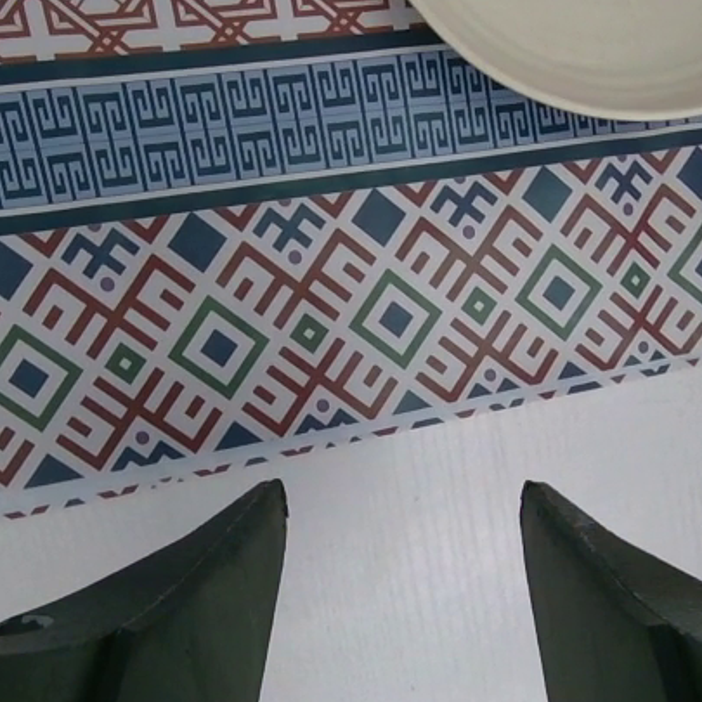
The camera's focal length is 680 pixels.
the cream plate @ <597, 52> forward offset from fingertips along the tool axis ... 16 cm
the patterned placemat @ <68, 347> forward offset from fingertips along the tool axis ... 8 cm
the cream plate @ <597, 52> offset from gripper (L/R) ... Right: 7 cm
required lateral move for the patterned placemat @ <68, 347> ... Left
